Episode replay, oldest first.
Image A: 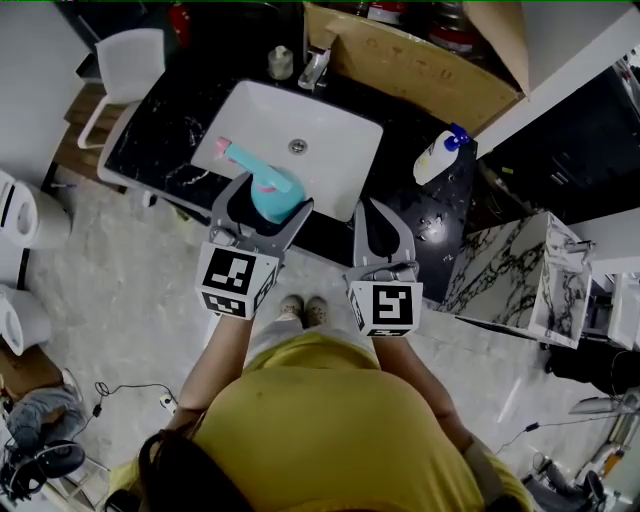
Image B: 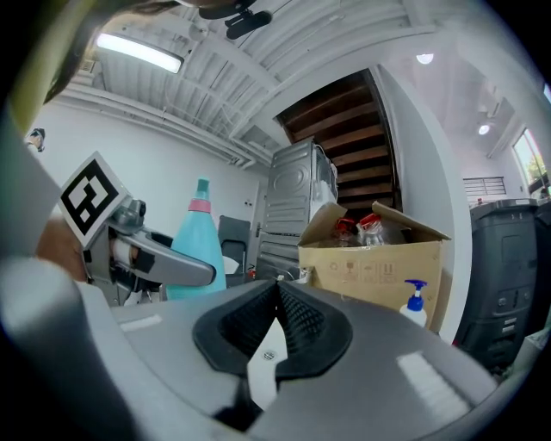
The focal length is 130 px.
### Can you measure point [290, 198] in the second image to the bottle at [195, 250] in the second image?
92.8 cm

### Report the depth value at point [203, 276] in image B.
11.4 cm

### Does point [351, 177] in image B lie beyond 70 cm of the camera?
Yes

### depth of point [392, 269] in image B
29.6 cm

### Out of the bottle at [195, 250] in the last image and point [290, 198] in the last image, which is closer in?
The bottle at [195, 250] in the last image

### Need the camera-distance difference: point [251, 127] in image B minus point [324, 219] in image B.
129.9 cm

